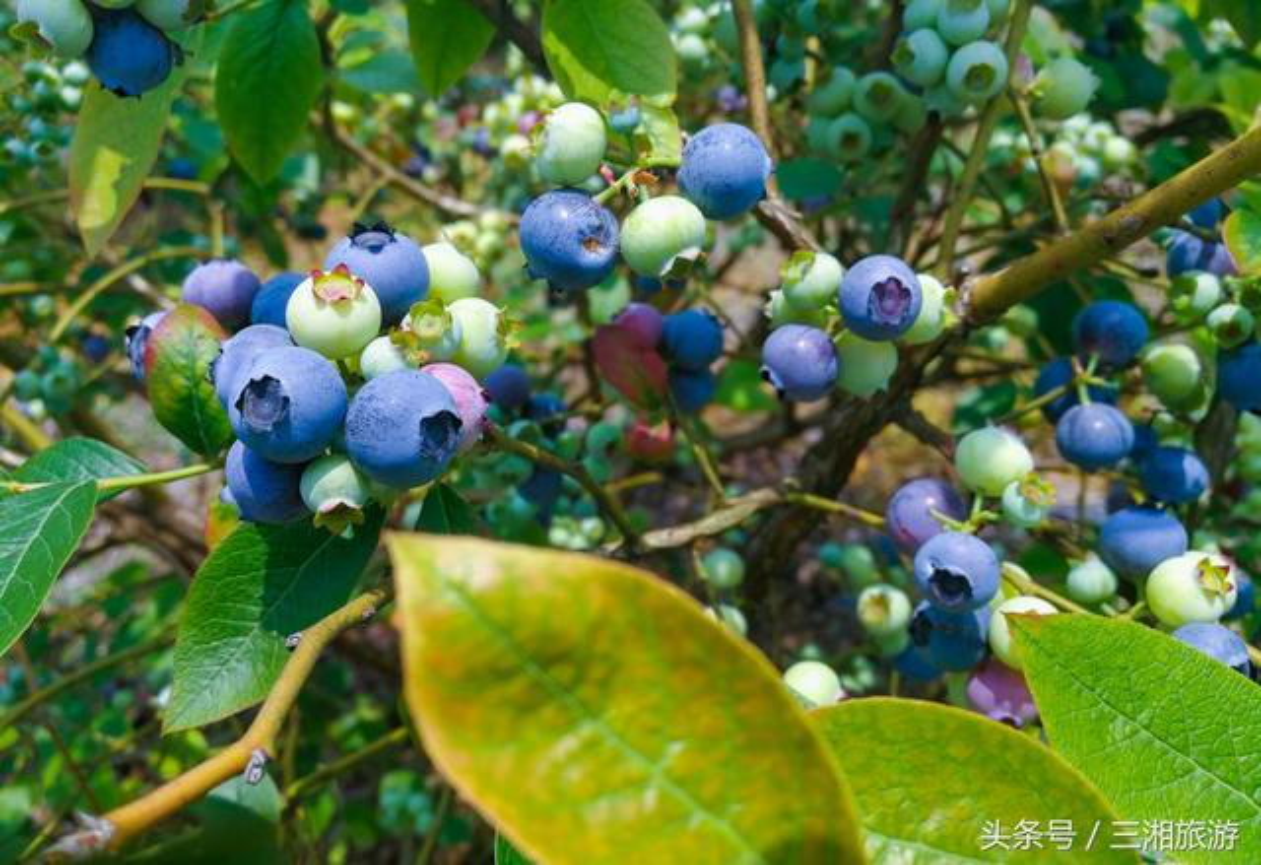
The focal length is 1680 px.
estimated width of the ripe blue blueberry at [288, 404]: 1.5 centimetres.
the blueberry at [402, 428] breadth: 1.5 centimetres.
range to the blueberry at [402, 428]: 21.1 centimetres.
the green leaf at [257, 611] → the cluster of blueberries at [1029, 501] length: 12.1 centimetres.
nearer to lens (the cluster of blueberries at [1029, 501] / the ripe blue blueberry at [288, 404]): The ripe blue blueberry.
